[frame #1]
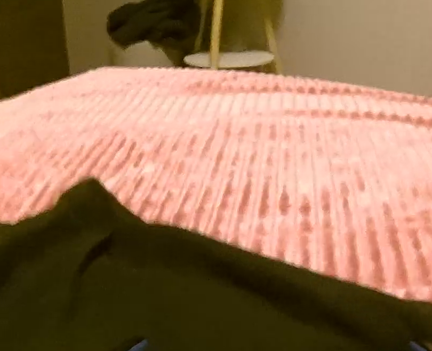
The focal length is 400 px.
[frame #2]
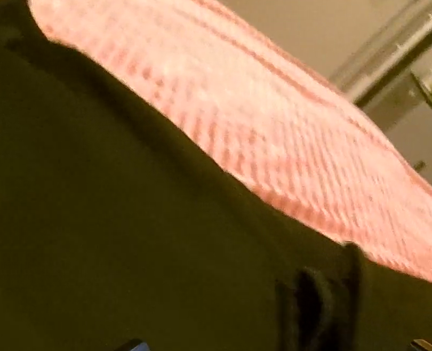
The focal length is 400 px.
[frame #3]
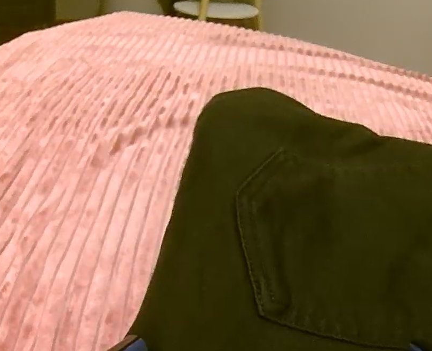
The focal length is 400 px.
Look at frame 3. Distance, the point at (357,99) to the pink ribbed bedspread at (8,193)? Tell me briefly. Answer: approx 374 mm
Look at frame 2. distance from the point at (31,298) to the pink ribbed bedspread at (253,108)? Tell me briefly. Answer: About 275 mm apart.
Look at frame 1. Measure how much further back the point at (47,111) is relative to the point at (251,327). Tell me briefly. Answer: By about 310 mm.
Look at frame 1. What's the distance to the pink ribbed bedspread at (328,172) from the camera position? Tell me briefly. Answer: 278 mm.
